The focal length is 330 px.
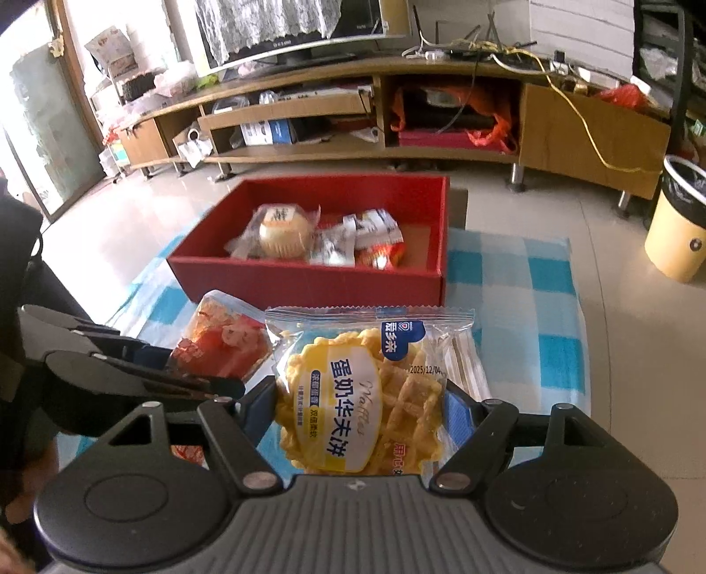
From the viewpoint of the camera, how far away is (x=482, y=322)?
11.39 inches

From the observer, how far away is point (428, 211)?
1.289 ft

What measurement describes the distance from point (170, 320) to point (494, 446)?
37.4 centimetres

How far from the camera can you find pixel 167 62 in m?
1.112

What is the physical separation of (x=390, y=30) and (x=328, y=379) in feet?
3.573

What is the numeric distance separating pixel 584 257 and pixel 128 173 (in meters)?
2.533

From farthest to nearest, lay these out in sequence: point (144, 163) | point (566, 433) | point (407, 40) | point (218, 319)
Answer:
1. point (144, 163)
2. point (407, 40)
3. point (218, 319)
4. point (566, 433)

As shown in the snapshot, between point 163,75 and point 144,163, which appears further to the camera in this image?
point 144,163

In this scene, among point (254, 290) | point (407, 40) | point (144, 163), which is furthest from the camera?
point (144, 163)

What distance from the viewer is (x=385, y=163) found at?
1.052 metres

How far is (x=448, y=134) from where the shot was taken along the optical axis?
2.621 feet

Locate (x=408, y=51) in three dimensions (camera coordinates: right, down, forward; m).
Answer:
(0.158, -0.761, 0.754)

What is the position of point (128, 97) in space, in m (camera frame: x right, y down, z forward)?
(-1.238, -1.142, 1.187)

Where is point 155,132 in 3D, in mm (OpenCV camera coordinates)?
(-946, -823, 1178)

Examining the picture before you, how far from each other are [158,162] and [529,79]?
1619 mm

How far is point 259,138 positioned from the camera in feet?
3.536

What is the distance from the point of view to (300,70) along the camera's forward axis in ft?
2.777

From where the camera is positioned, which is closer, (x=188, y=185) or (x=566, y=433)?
(x=566, y=433)

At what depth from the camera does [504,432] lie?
73 millimetres

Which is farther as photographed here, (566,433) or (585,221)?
(585,221)

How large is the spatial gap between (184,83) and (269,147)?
634mm

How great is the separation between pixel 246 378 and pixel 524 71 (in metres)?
0.873

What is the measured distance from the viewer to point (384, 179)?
0.379m
